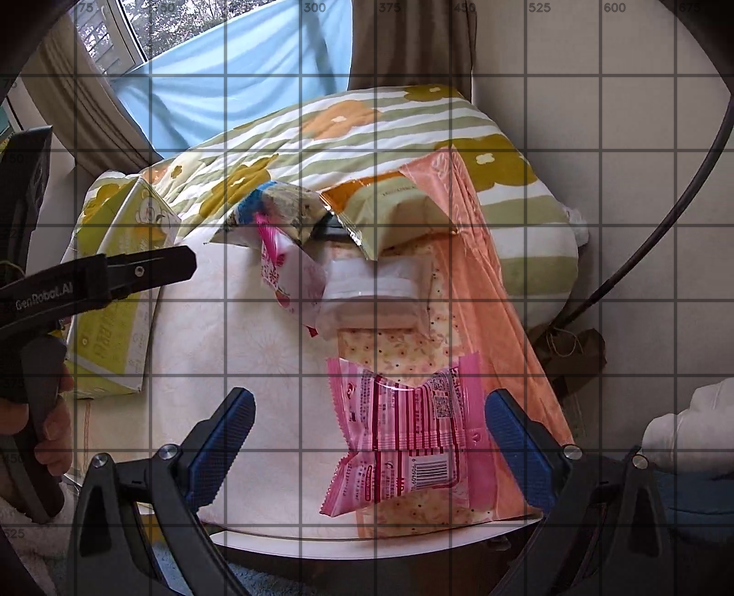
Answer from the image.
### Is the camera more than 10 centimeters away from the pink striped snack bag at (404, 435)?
yes

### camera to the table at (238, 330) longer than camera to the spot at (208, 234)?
no

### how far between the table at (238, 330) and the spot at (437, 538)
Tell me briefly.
~28 centimeters

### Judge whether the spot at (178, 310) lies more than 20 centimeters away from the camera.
yes

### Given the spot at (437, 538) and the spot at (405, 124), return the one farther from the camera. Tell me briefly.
The farther one is the spot at (405, 124).

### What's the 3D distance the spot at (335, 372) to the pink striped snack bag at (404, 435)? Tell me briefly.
I get 7 centimeters.

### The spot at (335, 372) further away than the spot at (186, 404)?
no

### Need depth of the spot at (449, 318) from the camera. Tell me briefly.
26 centimeters from the camera.

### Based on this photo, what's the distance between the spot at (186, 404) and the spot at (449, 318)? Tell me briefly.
It's about 30 centimeters.

